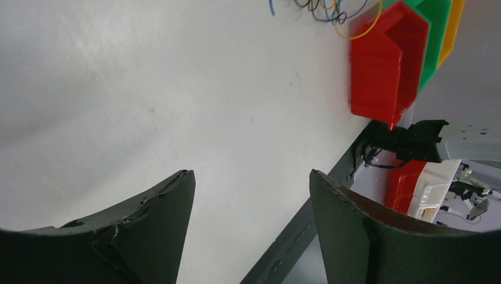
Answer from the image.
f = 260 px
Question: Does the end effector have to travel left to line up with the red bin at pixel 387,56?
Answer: No

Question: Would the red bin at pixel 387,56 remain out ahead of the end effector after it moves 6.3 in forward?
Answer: Yes

